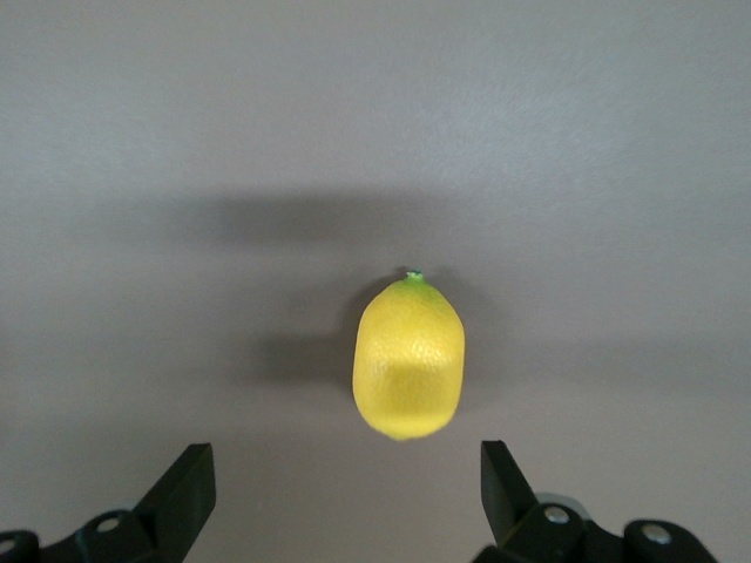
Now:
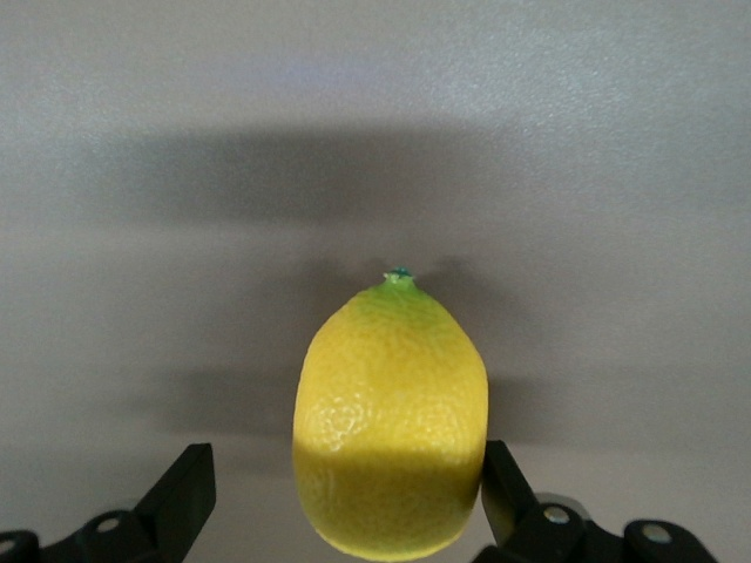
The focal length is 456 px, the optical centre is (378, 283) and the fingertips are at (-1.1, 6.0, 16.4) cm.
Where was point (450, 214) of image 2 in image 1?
[442, 241]
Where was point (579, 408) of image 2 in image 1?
[533, 361]
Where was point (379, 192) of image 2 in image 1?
[398, 227]
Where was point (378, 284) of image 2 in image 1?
[403, 278]
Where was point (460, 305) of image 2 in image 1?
[448, 294]
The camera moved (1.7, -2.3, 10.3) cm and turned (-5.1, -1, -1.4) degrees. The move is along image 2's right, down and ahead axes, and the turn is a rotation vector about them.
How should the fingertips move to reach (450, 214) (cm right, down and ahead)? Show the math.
Same point in image 1: (442, 241)
Lens distortion: small, but the shift is too small to rely on once the turn is undone
Depth by eye ≈ 15.8 cm
Right of the camera = (x − centre x) × depth ÷ focal length = (450 − 378) × 15.8 ÷ 456 = 2.5 cm
Down from the camera = (y − centre y) × depth ÷ focal length = (214 − 283) × 15.8 ÷ 456 = -2.4 cm
Offset = (right, down, depth) − fingertips = (2.5, -2.4, 15.8) − (-1.1, 6.0, 16.4) = (3.6, -8.4, -0.6) cm
Between the fingers? no
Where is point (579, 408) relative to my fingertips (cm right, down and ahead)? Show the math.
Same point in image 1: (533, 361)
Lens distortion: small
Corrected for the turn = (533, 361) rotated by (5.1, 1, 1.4) degrees = (539, 324)
Shift in y = 324 − 408 = -84 px
Pixels from centre = 324 − 283 = 41 px
Depth = (focal length × move down − pixels from centre × move ahead) ÷ shift = (456 × (-2.3) − 41 × 10.3) ÷ (-84) = (-1048.8 − 422.3) ÷ (-84) = -1471.1 ÷ (-84) = 17.5 cm
Right of the camera = (x − centre x) × depth ÷ focal length = (579 − 378) × 17.5 ÷ 456 = 7.7 cm
Down from the camera = (y − centre y) × depth ÷ focal length = (408 − 283) × 17.5 ÷ 456 = 4.8 cm
Offset = (right, down, depth) − fingertips = (7.7, 4.8, 17.5) − (-1.1, 6.0, 16.4) = (8.8, -1.2, 1.1) cm
Between the fingers? no
